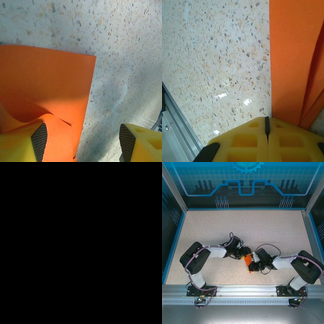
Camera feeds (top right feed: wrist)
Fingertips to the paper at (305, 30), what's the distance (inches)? 2.3
